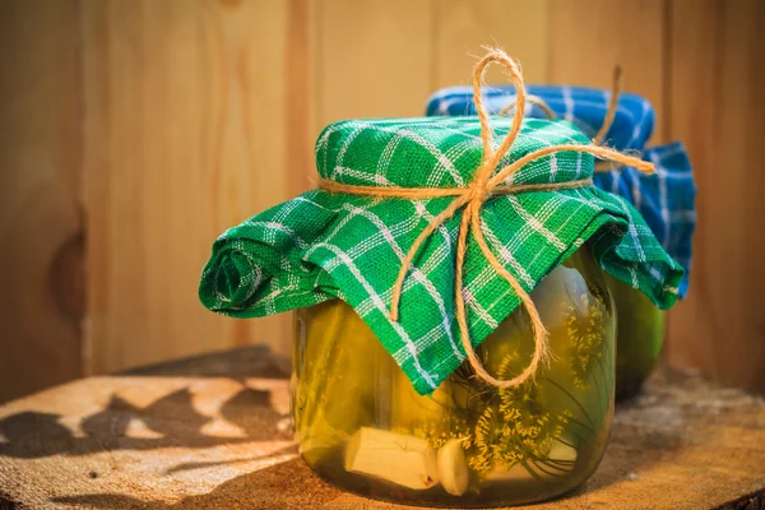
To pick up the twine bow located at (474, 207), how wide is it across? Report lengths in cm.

9.6 cm

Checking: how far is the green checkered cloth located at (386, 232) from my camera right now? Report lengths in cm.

46.5 cm

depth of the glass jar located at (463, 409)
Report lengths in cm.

46.5 cm

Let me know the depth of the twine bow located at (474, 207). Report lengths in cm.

46.0 cm

